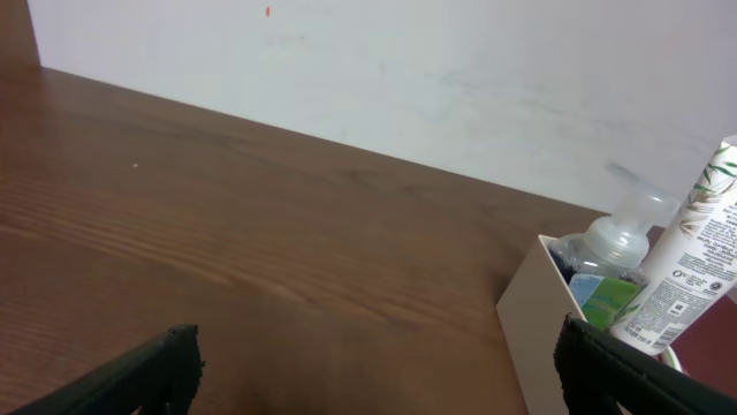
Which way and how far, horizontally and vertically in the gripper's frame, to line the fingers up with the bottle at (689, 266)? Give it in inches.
right: 9.7 in, down: 3.7 in
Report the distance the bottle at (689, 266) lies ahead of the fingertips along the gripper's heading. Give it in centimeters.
about 16.7 cm
